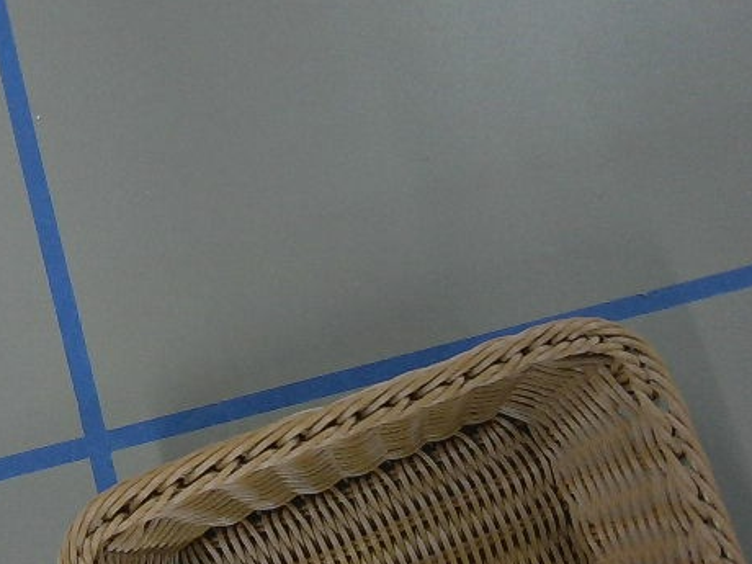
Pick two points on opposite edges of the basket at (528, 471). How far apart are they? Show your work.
Actual size ≈ 24.9 cm
Opposite edges: (71, 529), (731, 529)
Size in pixels = 731 − 71 = 660 px
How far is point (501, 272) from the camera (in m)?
0.370
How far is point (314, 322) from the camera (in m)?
0.366
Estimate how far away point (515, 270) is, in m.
0.370
